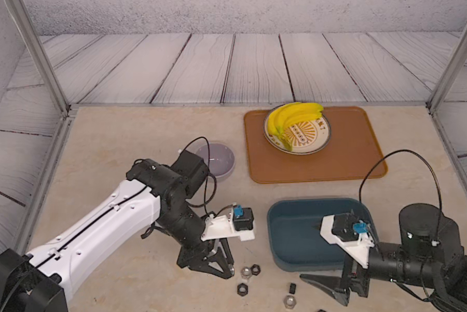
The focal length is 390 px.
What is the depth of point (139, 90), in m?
1.24
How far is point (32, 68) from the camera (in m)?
1.12
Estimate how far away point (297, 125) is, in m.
1.17
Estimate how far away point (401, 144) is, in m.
1.12
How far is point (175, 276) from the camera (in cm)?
88.9
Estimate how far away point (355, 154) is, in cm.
109.6
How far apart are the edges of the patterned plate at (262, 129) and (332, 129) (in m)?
0.20
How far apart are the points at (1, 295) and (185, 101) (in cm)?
88.5
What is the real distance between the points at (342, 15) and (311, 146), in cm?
36.2
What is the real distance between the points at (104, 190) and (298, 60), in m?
0.66
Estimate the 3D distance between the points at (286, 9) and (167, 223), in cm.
65.1
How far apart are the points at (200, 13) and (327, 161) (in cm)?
53.1
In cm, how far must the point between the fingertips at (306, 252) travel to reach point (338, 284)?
9.8
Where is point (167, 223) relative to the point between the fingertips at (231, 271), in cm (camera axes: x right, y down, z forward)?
-10.8, -10.4, -7.0
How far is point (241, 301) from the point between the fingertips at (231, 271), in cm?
17.3
